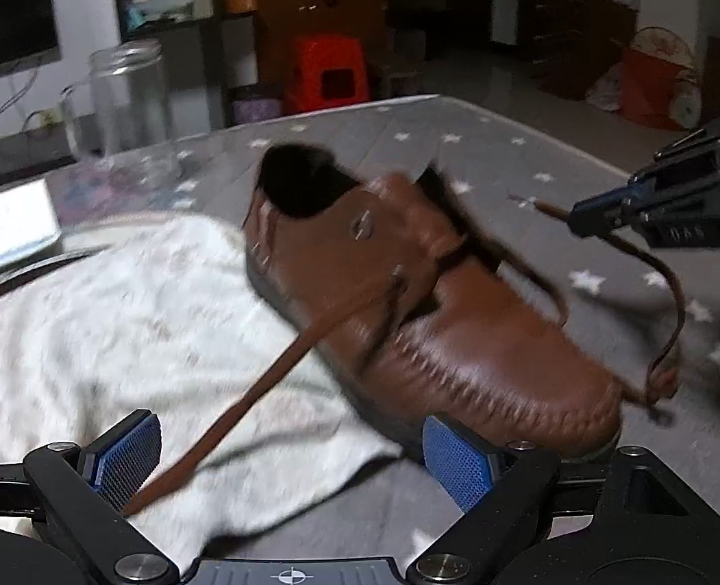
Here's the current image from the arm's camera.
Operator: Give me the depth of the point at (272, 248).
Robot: 28.0 cm.
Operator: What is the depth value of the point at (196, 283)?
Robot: 34.2 cm.
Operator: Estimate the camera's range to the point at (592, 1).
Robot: 333.6 cm.
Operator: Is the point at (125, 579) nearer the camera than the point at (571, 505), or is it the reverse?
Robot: The point at (125, 579).
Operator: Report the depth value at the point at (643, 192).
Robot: 26.3 cm.
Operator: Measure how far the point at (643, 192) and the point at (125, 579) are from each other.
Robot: 30.2 cm.
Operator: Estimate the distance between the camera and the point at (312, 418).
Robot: 24.3 cm.
